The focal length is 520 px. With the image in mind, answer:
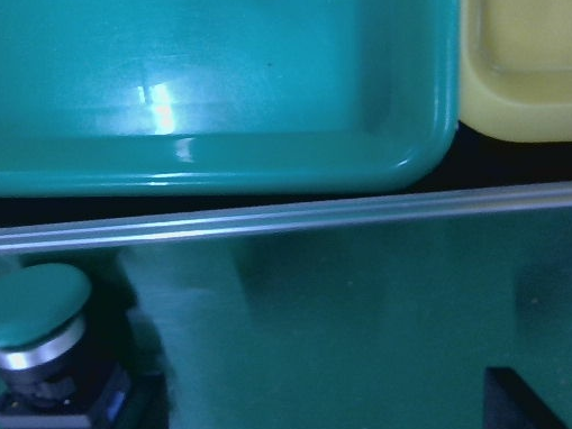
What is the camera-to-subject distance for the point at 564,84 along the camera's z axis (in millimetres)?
194

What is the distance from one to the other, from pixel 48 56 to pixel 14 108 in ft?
0.097

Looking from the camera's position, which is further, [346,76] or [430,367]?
[346,76]

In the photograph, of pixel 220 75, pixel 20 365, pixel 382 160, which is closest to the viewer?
pixel 20 365

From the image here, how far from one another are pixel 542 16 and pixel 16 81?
0.221 m

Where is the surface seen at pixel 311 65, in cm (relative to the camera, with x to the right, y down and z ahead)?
(1.1, -6.1, 21.1)

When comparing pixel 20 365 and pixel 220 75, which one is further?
pixel 220 75

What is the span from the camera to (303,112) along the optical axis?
0.217 m

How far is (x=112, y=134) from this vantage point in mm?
230

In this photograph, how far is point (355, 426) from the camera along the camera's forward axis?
18.3cm

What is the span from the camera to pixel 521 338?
0.167m

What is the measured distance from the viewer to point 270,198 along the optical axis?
205mm

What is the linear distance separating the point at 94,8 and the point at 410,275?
0.548 ft

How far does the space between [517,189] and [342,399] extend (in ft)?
0.299

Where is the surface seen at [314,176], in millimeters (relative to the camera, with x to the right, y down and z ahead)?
(11, -14, 198)

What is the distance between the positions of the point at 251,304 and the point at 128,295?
0.042 meters

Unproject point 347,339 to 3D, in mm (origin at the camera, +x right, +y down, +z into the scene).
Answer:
(20, 41, 174)

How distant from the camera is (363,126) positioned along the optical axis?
213 millimetres

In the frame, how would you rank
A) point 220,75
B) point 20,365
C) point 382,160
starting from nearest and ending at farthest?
point 20,365
point 382,160
point 220,75

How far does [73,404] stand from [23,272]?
0.047 metres

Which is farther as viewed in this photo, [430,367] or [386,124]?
[386,124]

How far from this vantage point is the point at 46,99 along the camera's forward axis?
0.751ft

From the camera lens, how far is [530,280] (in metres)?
0.161
